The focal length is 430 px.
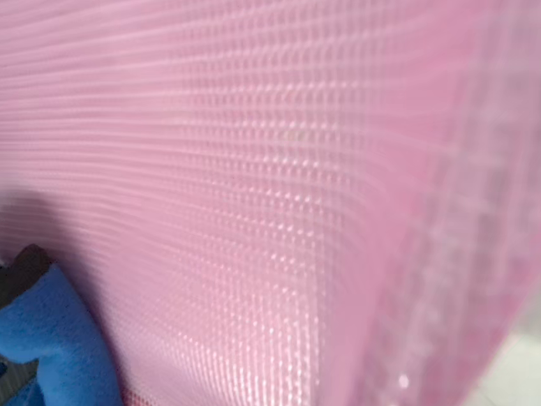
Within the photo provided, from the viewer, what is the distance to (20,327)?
0.16 metres

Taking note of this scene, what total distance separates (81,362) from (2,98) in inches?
3.63

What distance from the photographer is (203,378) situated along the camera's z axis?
14.5 centimetres

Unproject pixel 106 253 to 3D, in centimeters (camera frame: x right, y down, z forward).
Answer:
(-5.4, 1.6, 15.2)

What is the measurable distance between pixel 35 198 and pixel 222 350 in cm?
8.7

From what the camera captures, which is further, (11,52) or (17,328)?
(17,328)

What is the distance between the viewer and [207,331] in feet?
0.44

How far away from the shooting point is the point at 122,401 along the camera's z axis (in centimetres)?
19.3

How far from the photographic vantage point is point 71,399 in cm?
17.5

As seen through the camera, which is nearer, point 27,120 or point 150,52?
point 150,52

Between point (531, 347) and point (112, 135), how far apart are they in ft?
0.39

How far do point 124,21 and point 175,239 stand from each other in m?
0.05

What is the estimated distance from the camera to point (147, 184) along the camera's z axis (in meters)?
0.12

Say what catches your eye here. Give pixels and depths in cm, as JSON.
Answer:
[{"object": "bag", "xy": [242, 90], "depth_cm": 9.2}]

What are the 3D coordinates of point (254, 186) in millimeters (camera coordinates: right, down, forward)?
(-3, -3, 101)

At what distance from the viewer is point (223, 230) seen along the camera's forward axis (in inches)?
4.41

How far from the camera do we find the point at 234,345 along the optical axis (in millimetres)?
128
